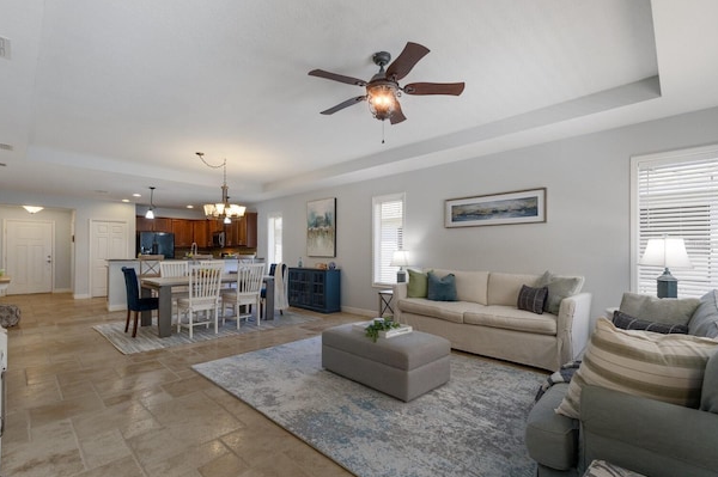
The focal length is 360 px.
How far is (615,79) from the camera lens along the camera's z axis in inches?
123

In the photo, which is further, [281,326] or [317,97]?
[281,326]

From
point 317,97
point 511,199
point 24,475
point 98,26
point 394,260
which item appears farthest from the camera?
point 394,260

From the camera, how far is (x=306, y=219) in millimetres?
7602

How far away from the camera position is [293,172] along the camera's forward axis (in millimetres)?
6663

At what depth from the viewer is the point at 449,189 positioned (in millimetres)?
5256

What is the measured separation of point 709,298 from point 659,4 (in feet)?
6.08

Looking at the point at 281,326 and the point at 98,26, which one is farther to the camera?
the point at 281,326

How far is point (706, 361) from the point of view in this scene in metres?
1.24

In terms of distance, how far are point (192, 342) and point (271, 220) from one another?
4.69 meters

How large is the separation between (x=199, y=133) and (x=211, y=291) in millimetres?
2192

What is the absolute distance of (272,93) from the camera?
10.8ft

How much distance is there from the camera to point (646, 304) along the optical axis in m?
2.63

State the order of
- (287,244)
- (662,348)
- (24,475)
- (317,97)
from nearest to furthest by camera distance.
(662,348) < (24,475) < (317,97) < (287,244)

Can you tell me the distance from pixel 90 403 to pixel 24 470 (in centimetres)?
87

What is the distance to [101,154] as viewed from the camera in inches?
208

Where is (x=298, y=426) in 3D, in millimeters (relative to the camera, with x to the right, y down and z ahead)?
(-411, 1271, 2375)

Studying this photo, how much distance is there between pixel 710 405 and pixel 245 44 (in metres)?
3.03

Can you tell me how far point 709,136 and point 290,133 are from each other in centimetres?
423

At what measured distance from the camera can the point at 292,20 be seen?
227 centimetres

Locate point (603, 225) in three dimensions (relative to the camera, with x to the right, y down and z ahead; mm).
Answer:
(2643, -141, 3901)

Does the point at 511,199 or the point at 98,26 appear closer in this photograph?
the point at 98,26

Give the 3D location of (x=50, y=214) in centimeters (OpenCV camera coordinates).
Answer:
(-811, -63, 919)
